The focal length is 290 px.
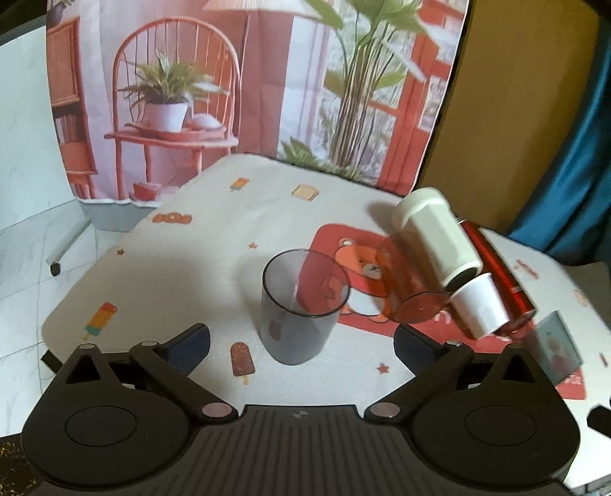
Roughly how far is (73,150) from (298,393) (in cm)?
108.8

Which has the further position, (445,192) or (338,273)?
(445,192)

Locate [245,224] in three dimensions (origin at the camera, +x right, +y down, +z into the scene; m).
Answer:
(-0.080, -0.048, 0.407)

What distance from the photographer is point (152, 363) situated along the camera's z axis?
79 mm

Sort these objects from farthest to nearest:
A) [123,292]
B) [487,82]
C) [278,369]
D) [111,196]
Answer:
[111,196] → [487,82] → [123,292] → [278,369]

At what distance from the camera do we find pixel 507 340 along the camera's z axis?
312 mm

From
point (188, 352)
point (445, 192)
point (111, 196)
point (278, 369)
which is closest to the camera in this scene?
point (188, 352)

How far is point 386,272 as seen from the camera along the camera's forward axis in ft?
1.13

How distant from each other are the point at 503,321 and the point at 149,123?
936 mm

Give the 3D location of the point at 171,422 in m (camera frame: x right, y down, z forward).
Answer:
(-0.029, 0.037, 0.051)

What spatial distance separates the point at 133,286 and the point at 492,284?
0.44 metres

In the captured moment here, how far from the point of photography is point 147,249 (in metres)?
0.34

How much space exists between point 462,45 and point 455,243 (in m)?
0.54

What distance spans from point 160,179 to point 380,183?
0.69m

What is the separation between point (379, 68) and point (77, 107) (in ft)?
3.06

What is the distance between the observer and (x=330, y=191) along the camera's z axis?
1.673 ft

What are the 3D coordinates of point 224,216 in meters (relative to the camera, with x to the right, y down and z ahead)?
(-0.114, -0.061, 0.414)

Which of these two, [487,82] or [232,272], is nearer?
[232,272]

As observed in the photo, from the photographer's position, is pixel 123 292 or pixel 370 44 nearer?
pixel 123 292

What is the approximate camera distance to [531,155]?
43.1cm

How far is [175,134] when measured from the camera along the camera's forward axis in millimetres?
711

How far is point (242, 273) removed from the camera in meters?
0.34

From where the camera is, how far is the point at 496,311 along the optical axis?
281mm
